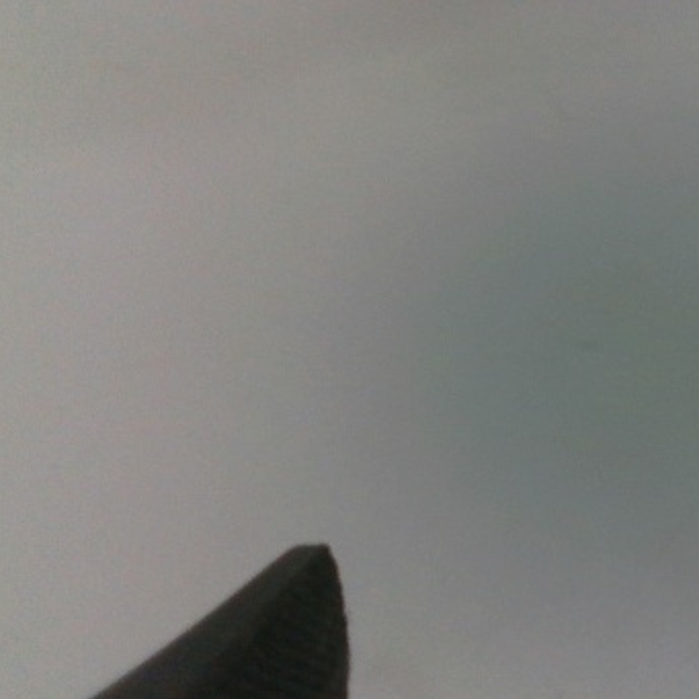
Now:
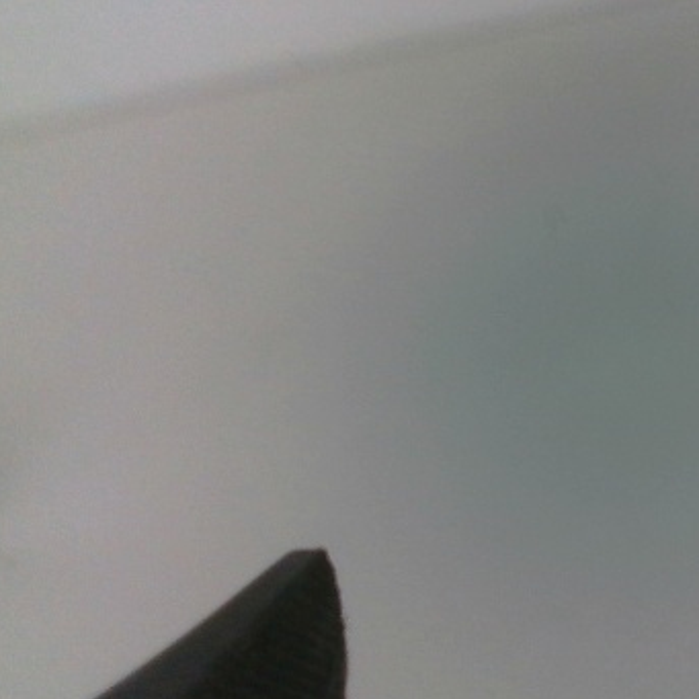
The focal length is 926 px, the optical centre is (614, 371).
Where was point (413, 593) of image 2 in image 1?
out of view
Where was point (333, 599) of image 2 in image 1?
on the gripper
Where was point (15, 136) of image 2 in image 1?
out of view
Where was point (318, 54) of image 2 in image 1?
out of view
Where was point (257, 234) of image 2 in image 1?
out of view
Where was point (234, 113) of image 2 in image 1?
out of view
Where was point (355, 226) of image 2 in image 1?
out of view
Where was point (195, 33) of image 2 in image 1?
out of view
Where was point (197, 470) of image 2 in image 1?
out of view
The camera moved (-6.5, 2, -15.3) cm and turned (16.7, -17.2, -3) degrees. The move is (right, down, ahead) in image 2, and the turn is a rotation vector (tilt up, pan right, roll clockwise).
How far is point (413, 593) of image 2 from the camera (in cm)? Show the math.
In image 1: out of view, so can't triangulate
Depth by eye ≈ 38.9 cm
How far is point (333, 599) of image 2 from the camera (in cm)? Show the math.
In image 1: it moves with the camera, so can't triangulate
Depth by eye ≈ 11.3 cm
